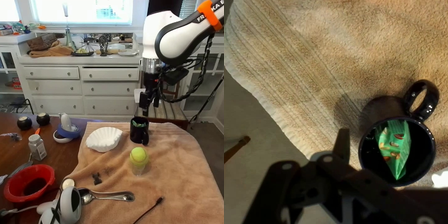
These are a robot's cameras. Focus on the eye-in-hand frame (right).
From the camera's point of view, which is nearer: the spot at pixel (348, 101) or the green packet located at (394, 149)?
It looks like the green packet located at (394, 149) is nearer.
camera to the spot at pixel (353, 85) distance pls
I'd say 31.1 centimetres.
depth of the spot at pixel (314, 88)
I'd say 31.8 centimetres.
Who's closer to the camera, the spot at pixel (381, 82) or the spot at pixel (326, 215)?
The spot at pixel (381, 82) is in front.
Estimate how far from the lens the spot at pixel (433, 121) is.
Around 31.1 centimetres.
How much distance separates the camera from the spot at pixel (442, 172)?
That's 27.6 centimetres.
